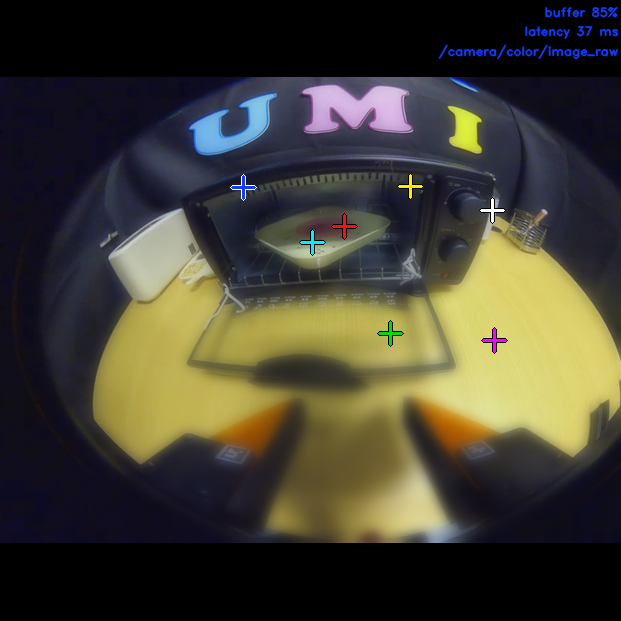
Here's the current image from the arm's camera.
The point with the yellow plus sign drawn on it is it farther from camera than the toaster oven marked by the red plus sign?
Nope.
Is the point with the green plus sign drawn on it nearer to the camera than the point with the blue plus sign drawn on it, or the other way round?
The point with the blue plus sign drawn on it.
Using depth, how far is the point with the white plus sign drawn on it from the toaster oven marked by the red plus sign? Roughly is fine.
Approximately 33 centimeters.
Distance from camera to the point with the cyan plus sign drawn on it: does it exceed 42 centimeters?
Nope.
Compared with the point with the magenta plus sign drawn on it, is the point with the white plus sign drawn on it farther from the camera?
Yep.
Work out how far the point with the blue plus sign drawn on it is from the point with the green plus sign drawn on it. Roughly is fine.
Approximately 24 centimeters.
